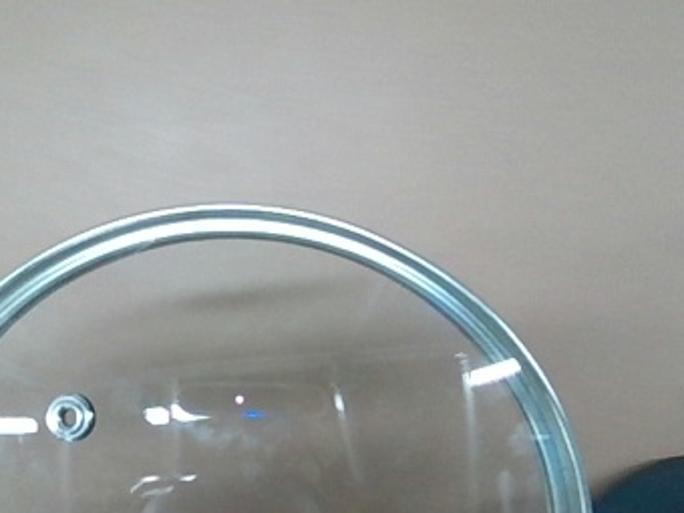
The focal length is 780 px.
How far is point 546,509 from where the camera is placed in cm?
19.4

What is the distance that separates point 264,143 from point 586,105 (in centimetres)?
14.2

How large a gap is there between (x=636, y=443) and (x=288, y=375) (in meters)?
0.166

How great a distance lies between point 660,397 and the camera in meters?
0.368

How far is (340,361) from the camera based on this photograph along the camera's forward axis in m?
0.331

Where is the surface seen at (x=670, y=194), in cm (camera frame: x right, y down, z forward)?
(14.5, -2.6, 36.8)

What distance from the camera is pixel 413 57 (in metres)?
0.351

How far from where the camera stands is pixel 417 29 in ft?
1.153

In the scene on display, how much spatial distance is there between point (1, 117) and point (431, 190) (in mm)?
188

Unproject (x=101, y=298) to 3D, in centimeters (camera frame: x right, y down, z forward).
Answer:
(-10.1, 1.8, 32.1)

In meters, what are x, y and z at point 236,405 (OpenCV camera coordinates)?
(-0.045, 0.064, 0.328)

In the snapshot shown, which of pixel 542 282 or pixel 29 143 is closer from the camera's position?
pixel 29 143

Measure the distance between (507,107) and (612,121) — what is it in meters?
0.047

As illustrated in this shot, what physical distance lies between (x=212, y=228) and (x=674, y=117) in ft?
0.847

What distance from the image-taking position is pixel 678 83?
0.368 meters

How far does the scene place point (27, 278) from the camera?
17.9 centimetres

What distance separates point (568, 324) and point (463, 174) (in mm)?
83

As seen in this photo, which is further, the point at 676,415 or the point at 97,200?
the point at 676,415

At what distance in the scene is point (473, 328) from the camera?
192 mm

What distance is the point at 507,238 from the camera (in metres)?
0.358

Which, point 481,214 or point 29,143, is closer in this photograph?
point 29,143
